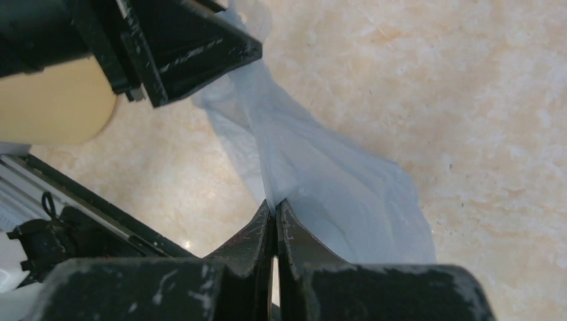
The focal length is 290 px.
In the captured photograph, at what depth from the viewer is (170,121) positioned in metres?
0.520

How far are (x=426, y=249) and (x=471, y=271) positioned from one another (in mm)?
65

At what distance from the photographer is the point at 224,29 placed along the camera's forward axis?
181 millimetres

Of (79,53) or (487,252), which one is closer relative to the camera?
(79,53)

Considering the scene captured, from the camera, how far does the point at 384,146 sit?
0.433m

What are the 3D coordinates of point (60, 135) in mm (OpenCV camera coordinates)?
(-391, -47, 500)

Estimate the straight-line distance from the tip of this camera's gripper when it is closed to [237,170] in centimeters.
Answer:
33.4

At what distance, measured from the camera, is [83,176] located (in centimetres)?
55.4

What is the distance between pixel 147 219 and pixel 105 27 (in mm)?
432

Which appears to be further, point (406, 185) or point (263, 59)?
point (263, 59)

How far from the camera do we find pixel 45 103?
43.2 cm

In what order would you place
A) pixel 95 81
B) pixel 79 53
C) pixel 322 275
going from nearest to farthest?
pixel 322 275 < pixel 79 53 < pixel 95 81

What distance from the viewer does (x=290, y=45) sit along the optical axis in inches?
18.95

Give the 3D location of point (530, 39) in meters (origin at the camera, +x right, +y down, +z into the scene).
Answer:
(0.347, -0.173, 0.402)

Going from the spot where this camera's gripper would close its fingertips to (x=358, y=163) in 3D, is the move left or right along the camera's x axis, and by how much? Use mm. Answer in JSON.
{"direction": "right", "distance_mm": 111}

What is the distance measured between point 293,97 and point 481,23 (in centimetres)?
29.6

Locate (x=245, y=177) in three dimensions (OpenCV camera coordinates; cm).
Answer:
(-6.1, 2.4, 46.9)

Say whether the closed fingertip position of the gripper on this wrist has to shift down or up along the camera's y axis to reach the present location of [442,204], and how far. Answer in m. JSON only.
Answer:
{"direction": "down", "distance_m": 0.040}

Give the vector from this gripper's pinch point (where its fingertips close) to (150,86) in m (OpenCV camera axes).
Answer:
(-0.075, -0.065, 0.021)

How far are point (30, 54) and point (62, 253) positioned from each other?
1.236 ft

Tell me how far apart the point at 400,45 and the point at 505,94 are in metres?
0.162

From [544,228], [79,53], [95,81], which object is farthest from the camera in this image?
[95,81]

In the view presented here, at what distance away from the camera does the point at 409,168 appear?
0.423 m

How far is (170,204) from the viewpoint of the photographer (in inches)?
19.92

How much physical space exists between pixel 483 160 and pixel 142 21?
0.441m

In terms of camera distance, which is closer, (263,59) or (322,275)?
(322,275)

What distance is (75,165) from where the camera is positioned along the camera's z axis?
56.0cm
